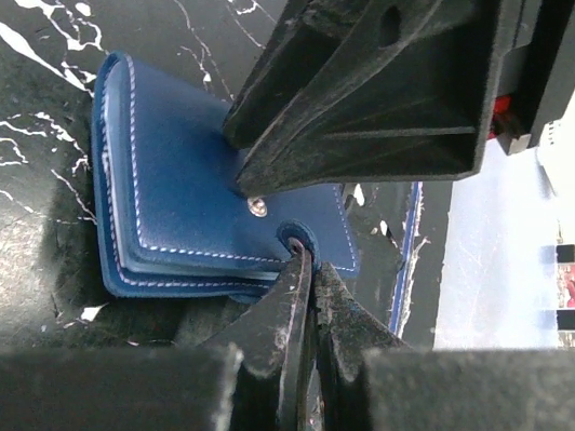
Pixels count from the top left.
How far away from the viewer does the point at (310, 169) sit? Roughly 6.1 inches.
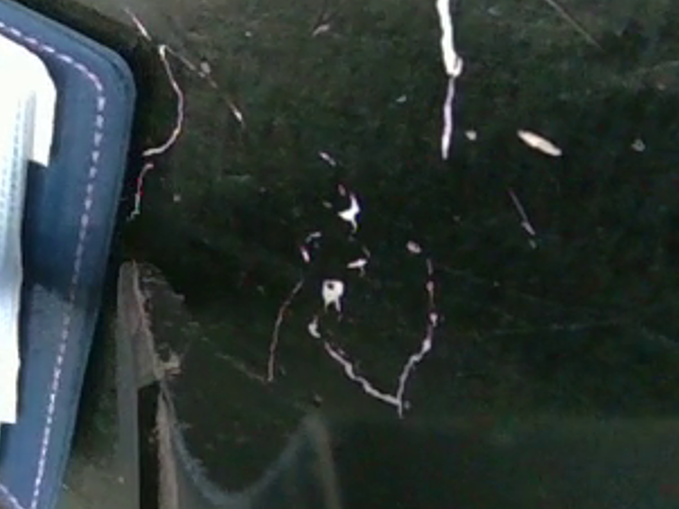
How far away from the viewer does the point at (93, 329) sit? Roughly 6.2 inches.
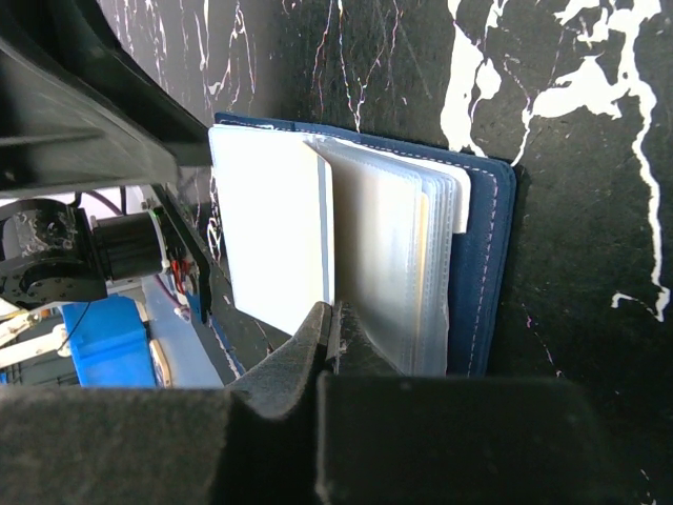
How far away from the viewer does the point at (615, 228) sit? Roughly 3.5 inches.
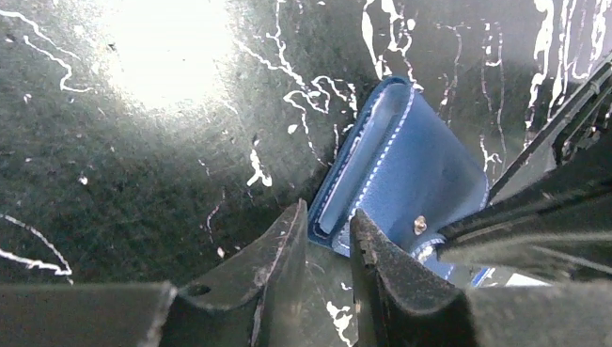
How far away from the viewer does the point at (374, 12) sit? Roughly 6.1 inches.
